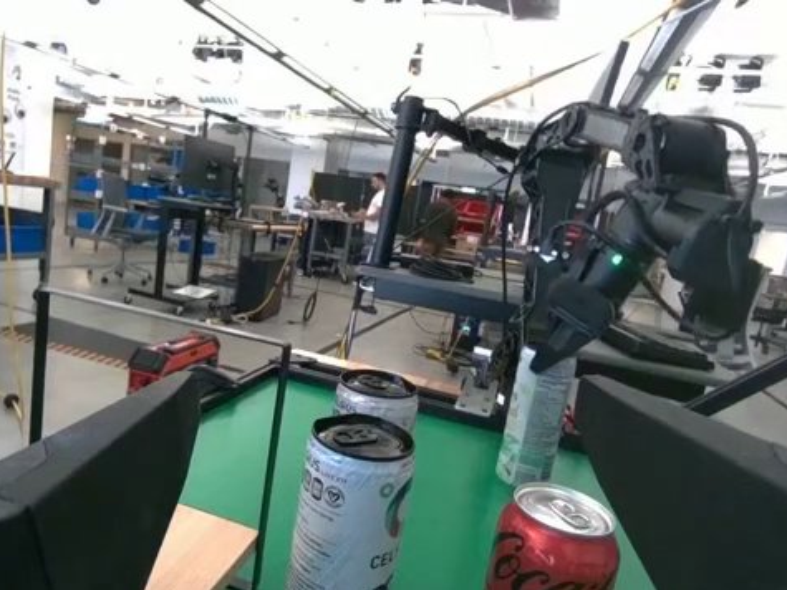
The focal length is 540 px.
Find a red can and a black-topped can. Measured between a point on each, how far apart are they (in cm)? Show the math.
Red can: pixel (555, 554), depth ≈ 27.6 cm
Black-topped can: pixel (360, 448), depth ≈ 26.4 cm
Offset across the image ≈ 11.7 cm
Depth offset = 27.6 - 26.4 = 1.2 cm
Total distance = √(offset across the image² + depth offset²) = √(11.7² + 1.2²) = 11.8 cm
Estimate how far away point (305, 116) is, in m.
5.209
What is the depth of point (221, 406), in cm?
68.0
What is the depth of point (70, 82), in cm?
502.1
